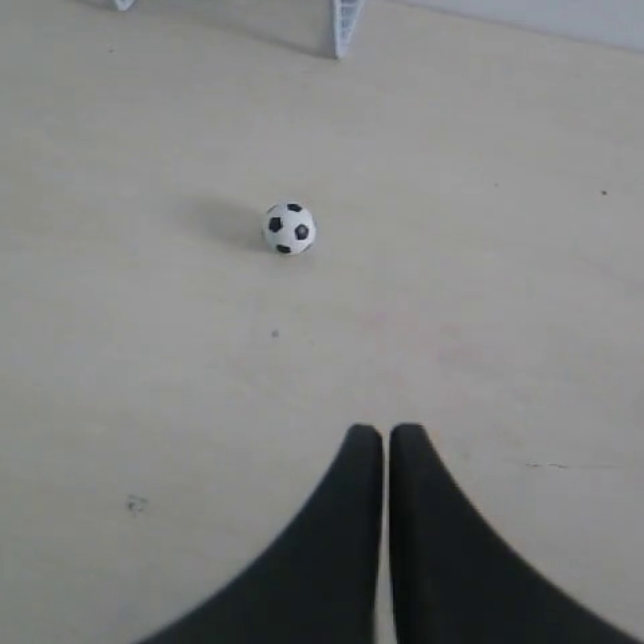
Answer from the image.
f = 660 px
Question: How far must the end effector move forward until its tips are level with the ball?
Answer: 32.0 centimeters

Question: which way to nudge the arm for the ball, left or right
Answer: left

